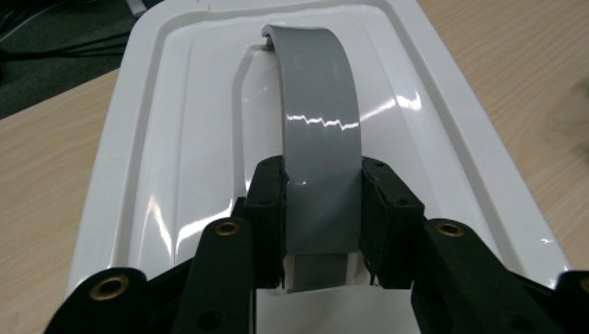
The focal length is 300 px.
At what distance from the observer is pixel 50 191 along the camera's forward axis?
273mm

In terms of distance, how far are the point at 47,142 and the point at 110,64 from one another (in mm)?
1205

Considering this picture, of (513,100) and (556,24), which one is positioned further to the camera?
(556,24)

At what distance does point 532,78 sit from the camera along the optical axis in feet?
1.051

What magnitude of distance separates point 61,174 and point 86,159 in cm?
2.5

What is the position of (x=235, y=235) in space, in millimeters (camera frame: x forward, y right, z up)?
(68, -13, -16)

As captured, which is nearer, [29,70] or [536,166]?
[536,166]

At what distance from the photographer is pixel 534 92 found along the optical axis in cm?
31.1

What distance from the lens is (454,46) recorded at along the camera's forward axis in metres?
0.349

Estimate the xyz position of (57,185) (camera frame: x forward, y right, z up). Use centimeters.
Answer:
(27.6, -21.8, -1.7)

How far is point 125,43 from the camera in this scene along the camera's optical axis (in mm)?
1362

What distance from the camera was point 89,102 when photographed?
0.326 meters

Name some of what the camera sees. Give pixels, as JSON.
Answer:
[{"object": "grey plastic handle strap", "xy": [320, 105]}]

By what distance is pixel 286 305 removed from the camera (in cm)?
21.5

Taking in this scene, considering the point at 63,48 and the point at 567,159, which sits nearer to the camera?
the point at 567,159

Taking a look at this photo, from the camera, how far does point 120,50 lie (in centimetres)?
134.2

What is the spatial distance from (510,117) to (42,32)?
6.272 feet

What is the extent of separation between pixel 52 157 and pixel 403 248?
341mm
